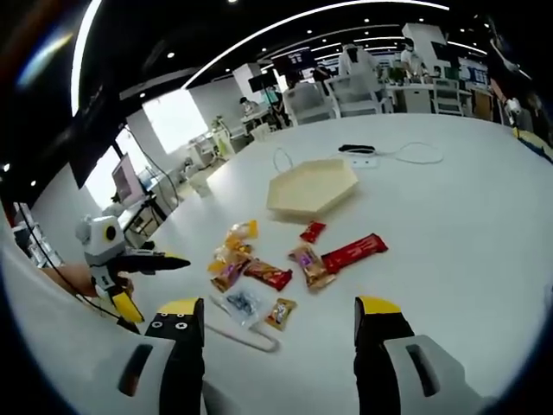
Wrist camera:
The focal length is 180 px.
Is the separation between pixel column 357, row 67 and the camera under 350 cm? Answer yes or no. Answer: Yes
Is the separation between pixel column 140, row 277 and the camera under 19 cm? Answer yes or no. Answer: No
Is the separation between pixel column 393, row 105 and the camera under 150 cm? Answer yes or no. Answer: No
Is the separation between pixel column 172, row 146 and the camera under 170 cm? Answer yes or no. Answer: No
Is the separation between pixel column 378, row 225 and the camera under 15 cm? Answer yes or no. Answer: No
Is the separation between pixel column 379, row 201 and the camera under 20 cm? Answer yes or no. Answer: No
